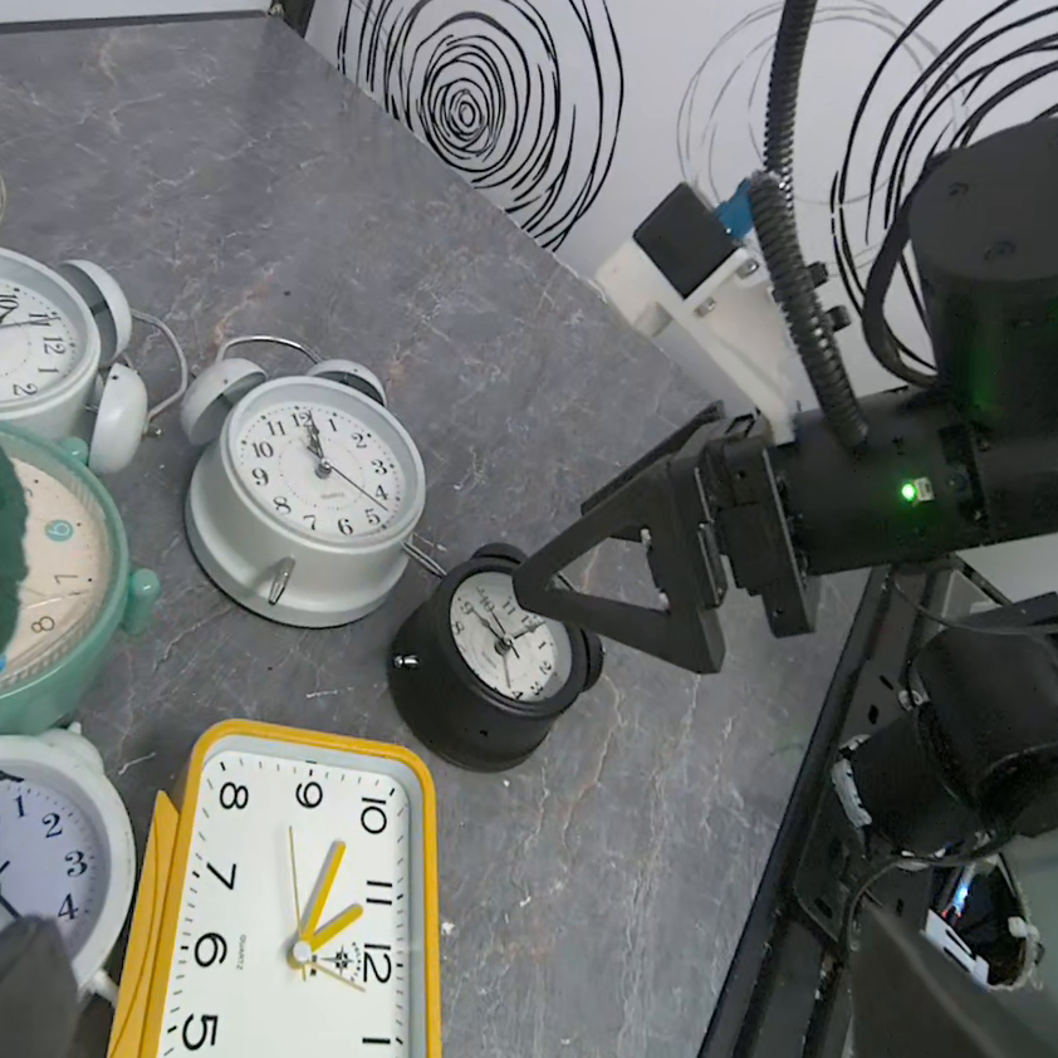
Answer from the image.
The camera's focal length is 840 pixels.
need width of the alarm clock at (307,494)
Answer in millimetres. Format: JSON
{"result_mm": 114}
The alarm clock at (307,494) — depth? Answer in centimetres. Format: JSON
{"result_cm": 40.2}
